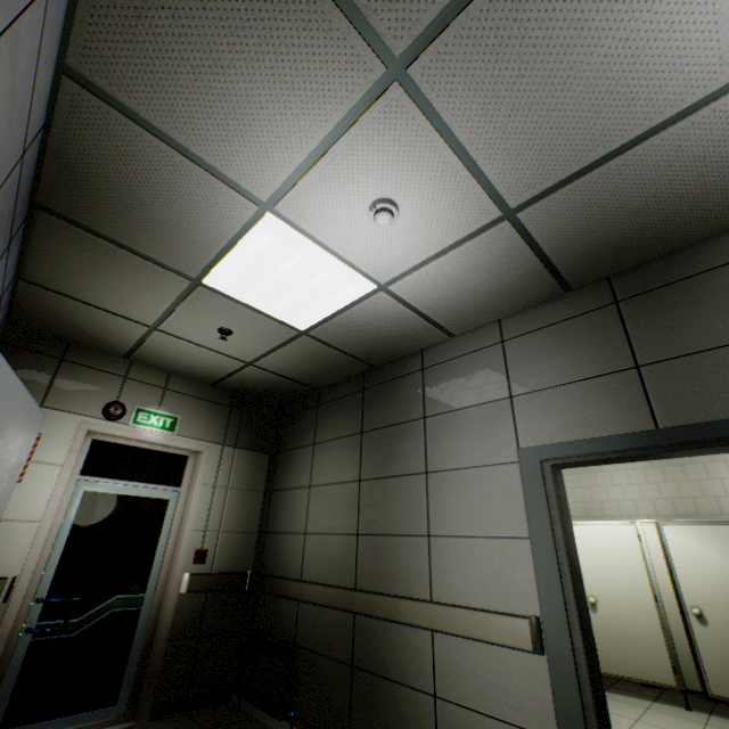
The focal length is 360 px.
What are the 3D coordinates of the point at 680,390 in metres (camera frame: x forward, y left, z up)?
(2.08, -1.80, -0.15)

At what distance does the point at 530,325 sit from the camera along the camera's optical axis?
2881 mm

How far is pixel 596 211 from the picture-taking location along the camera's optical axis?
2.07 metres

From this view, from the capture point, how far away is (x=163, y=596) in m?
3.79

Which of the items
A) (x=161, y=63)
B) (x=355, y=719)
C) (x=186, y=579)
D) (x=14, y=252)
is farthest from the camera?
(x=186, y=579)

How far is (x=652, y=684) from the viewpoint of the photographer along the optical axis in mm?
4328

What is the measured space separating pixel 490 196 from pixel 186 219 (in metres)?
1.81

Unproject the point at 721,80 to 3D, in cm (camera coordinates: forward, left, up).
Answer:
(148, -145, 116)

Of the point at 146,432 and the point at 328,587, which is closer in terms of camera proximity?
the point at 328,587

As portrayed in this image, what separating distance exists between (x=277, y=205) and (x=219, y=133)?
0.45 metres

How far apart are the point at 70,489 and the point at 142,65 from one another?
3.72 m

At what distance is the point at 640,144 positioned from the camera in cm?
173

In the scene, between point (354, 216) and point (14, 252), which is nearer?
point (354, 216)

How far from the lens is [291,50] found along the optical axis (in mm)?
1448

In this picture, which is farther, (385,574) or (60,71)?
(385,574)

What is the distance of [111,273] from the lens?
2.74 metres

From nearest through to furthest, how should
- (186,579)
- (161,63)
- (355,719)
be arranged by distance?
(161,63)
(355,719)
(186,579)

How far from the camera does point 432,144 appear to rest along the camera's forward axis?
176 centimetres

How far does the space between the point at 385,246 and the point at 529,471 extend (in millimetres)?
1792

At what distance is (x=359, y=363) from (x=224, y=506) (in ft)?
7.90

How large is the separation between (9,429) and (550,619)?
284 centimetres

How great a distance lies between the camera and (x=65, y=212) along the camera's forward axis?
2229mm

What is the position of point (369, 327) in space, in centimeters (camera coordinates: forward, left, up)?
(328, -5, 33)
